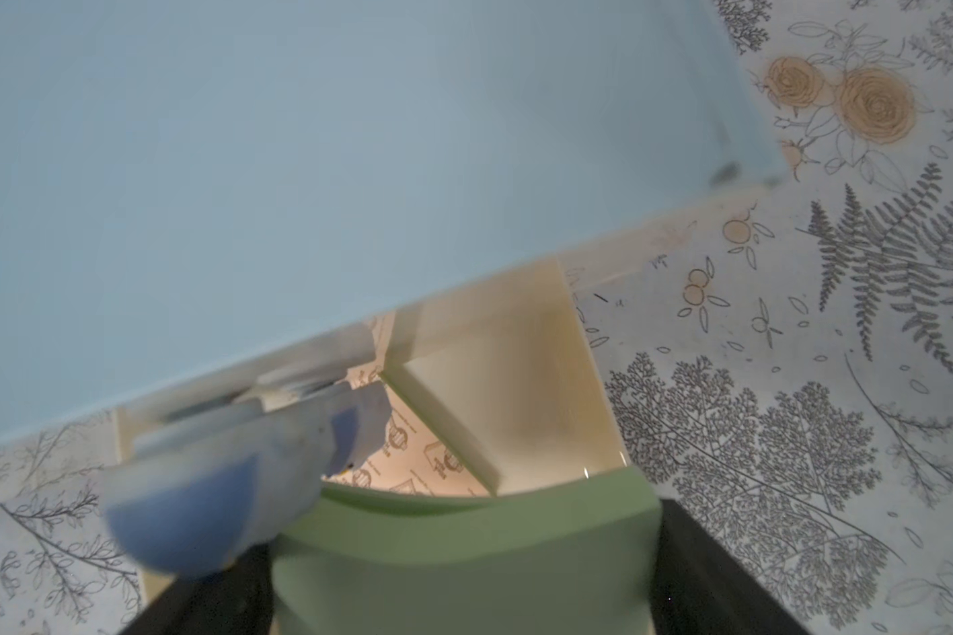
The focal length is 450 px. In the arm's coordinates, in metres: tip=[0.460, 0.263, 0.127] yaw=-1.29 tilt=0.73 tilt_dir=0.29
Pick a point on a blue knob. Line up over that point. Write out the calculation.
Blue knob: at (216, 491)
Going straight down, the gripper lands at: (467, 462)
Gap right in the image: about -0.032 m
Gap up in the image: about 0.012 m (as if seen from straight overhead; perspective puts the point's pixel below the landing spot)
Image right, in the arm's axes = (cos(yaw), sin(yaw)) = (cos(-1.29), sin(-1.29)) = (0.277, -0.961)
Image up, in the arm's axes = (-sin(yaw), cos(yaw)) = (0.961, 0.277)
Move = gap right * image right + gap up * image up = -0.032 * (0.277, -0.961) + 0.012 * (0.961, 0.277) = (0.003, 0.034) m
Goal = tip + move = (0.460, 0.263) + (0.003, 0.034) = (0.463, 0.297) m
Length of the move = sqrt(0.003^2 + 0.034^2) = 0.034 m
Lined up to begin with (within 0.02 m)? 0.034 >= 0.02, so no
